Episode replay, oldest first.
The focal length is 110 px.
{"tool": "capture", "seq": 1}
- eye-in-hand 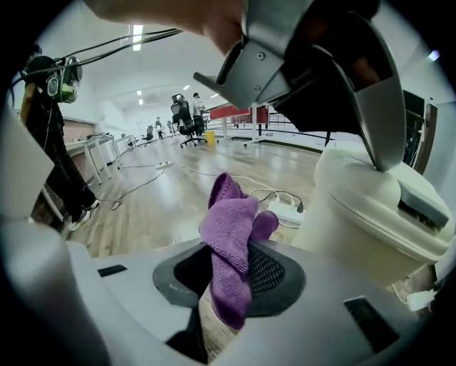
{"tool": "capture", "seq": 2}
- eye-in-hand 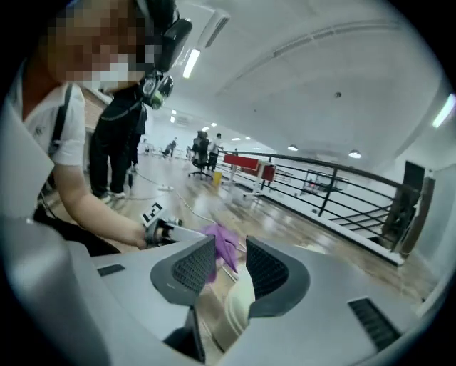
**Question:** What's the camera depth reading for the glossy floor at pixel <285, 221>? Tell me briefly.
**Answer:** About 1.341 m.

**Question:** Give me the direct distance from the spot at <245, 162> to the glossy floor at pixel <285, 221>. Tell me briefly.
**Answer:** approx 1.264 m

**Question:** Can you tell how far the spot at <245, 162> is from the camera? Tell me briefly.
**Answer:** 2.050 m.

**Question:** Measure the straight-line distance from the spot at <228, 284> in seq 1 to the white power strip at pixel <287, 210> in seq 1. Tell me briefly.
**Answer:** Looks like 0.520 m.

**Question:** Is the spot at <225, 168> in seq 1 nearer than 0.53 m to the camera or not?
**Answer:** no

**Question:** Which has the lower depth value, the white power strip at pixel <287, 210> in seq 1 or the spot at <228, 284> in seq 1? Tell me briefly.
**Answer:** The spot at <228, 284> in seq 1.

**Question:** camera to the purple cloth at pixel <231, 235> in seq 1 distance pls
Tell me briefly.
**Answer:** Maybe 0.081 m.

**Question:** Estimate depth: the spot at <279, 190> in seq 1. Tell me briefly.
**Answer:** Estimated at 0.693 m.

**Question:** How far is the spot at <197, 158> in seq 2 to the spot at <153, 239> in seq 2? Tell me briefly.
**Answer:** approx 2.556 m

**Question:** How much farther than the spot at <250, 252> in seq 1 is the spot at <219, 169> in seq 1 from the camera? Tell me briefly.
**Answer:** About 0.990 m further away.

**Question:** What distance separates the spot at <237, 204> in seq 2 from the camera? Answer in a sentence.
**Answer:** That's 1.589 m.

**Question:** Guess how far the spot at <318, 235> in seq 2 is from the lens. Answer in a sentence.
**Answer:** It's 1.058 m away.

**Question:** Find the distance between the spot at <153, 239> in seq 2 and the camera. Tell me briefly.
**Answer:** Roughly 0.195 m from the viewpoint.

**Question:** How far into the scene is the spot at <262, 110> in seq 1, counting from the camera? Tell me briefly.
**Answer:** Approximately 1.767 m.

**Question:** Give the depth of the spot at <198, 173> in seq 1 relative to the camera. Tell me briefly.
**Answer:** About 1.027 m.

